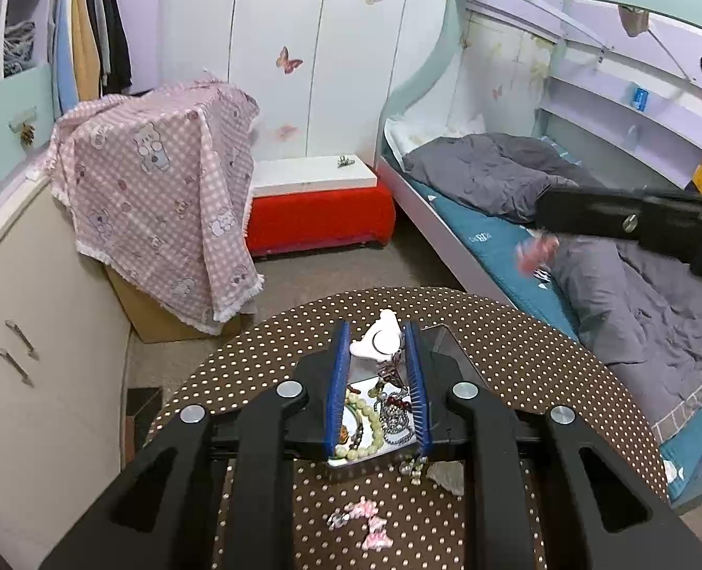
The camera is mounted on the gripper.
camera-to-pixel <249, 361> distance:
32 cm
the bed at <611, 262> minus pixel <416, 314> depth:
31 cm
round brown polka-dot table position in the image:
<533, 361>
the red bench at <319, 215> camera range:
138 cm
